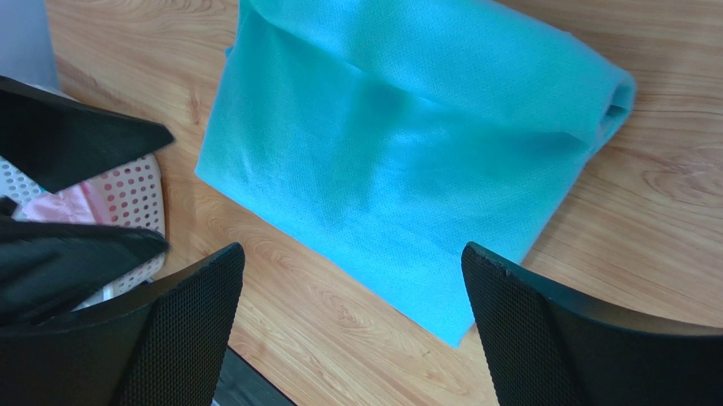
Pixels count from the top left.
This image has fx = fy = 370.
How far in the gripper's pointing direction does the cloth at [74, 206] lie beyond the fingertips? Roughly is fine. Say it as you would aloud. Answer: One hundred twenty-six millimetres
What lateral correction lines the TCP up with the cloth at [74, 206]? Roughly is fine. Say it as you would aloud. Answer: Two hundred sixty-one millimetres left
